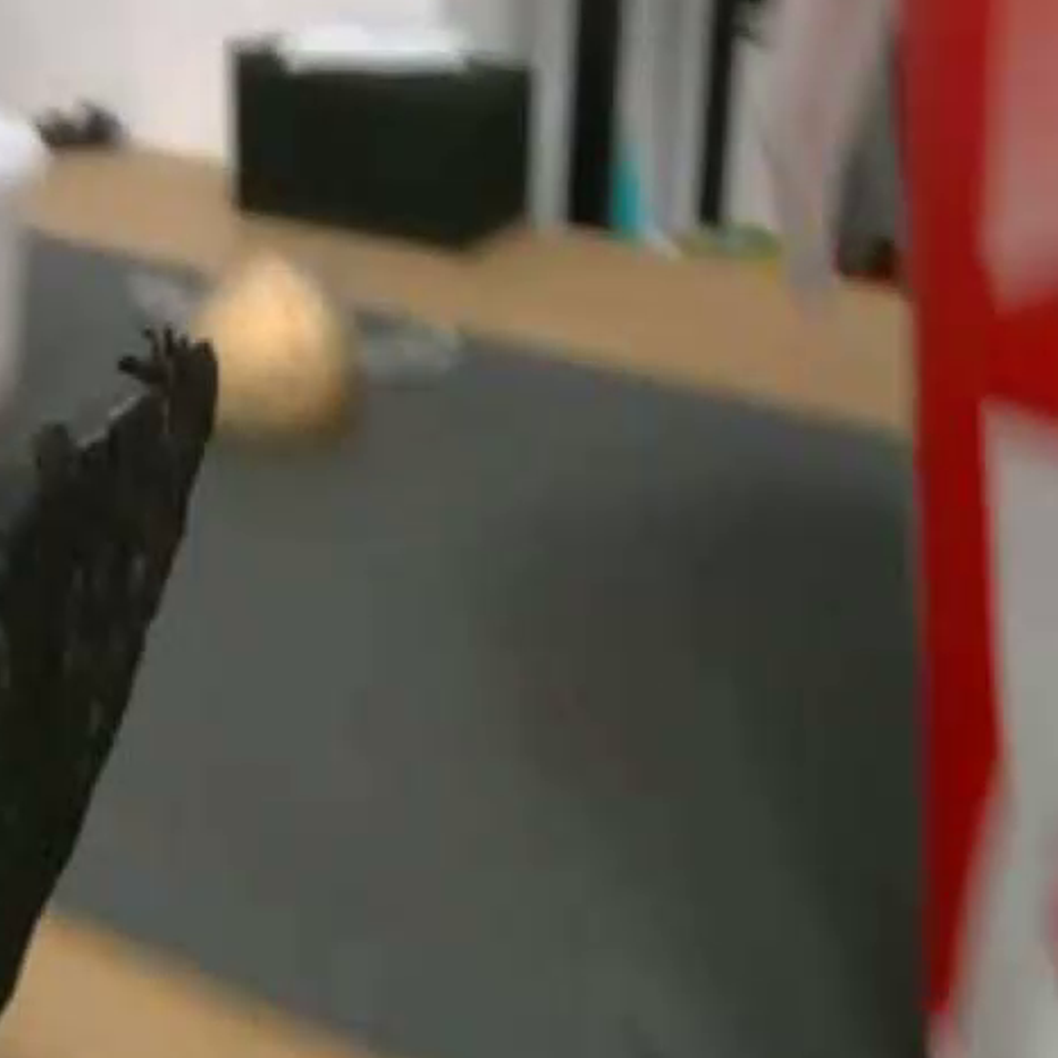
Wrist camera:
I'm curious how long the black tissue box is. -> 221 millimeters.
